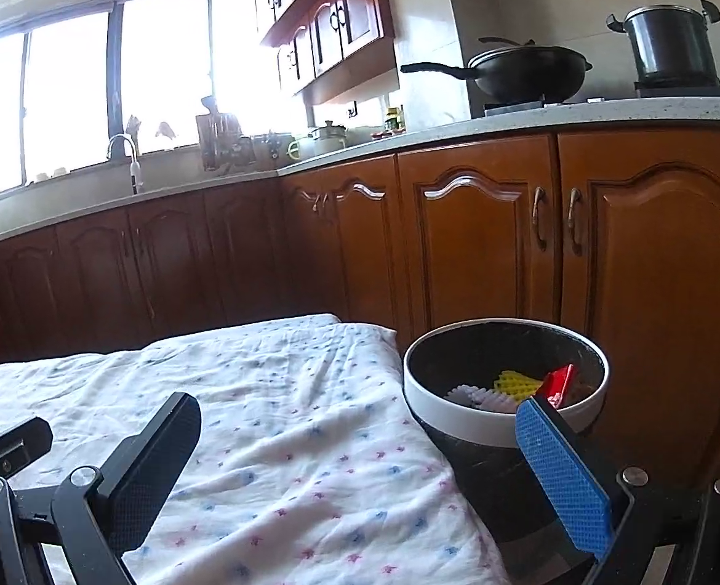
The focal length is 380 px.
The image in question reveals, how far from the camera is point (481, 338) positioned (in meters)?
0.423

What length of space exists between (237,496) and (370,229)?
0.943 m

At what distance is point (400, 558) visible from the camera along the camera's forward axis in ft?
0.578

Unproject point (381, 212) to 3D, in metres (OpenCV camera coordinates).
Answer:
(0.061, -0.221, 1.032)

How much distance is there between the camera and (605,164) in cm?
47.3

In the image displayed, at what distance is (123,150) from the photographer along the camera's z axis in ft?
5.772

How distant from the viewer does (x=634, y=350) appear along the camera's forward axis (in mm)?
501

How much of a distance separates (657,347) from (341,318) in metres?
1.109

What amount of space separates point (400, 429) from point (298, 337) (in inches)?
9.88

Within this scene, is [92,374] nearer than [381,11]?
Yes

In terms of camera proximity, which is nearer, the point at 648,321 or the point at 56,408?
the point at 56,408

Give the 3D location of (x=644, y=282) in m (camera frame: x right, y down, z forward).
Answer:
(0.440, -0.014, 0.466)

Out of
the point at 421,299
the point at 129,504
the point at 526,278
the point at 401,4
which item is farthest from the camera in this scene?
the point at 401,4

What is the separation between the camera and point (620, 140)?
436mm

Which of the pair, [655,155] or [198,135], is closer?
[655,155]

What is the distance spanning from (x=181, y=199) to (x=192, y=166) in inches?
19.85

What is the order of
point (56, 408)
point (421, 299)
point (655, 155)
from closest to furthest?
point (56, 408) < point (655, 155) < point (421, 299)

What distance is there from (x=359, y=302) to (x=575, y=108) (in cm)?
93.4

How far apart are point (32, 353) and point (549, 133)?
1963mm

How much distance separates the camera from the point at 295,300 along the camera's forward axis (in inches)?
71.56

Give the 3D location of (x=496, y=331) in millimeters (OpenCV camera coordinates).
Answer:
(159, 46, 420)

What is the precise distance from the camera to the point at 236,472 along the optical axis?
25.9cm

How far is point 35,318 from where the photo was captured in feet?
3.927
